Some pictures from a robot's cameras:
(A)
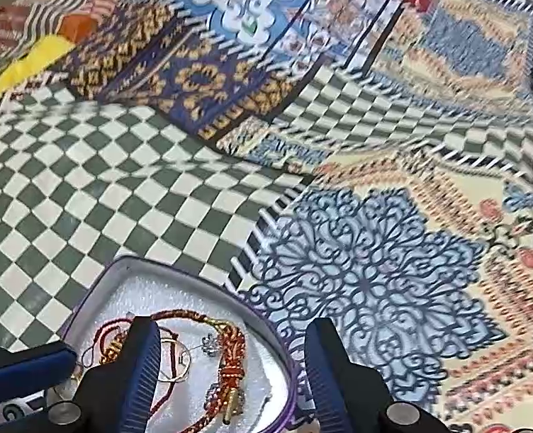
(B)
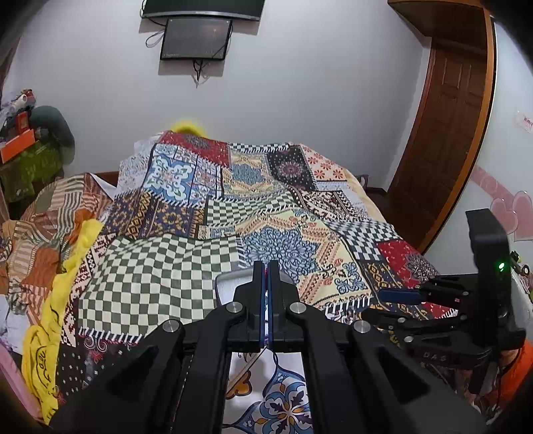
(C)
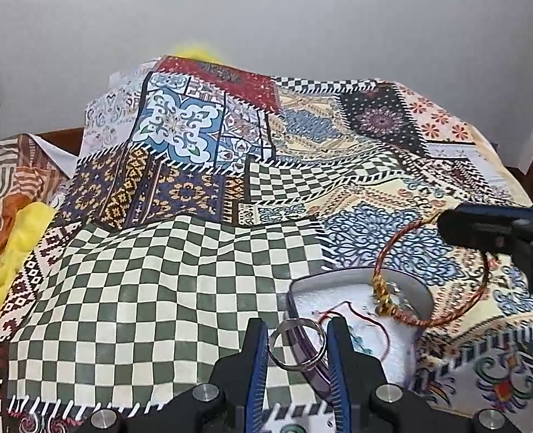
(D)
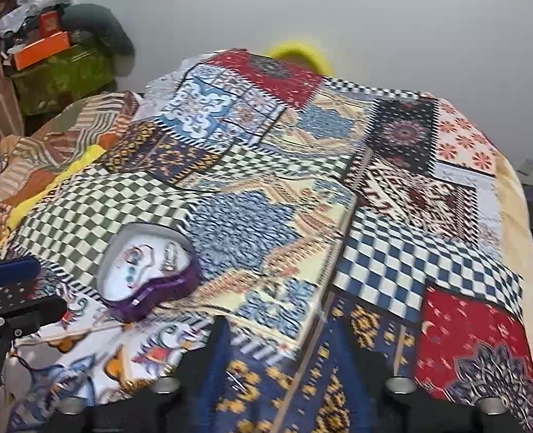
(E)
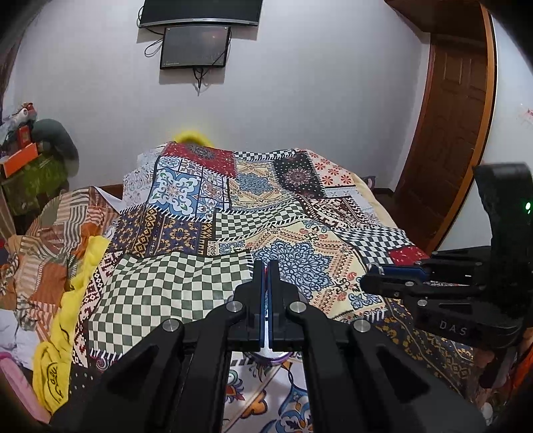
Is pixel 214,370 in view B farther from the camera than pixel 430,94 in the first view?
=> No
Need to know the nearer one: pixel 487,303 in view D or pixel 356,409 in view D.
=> Pixel 356,409 in view D
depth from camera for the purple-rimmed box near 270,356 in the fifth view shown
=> About 7.0 in
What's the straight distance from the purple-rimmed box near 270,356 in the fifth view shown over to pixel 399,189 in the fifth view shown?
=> About 90.5 in
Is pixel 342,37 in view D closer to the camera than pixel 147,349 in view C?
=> No
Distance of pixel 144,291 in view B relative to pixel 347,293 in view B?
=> About 10.5 in
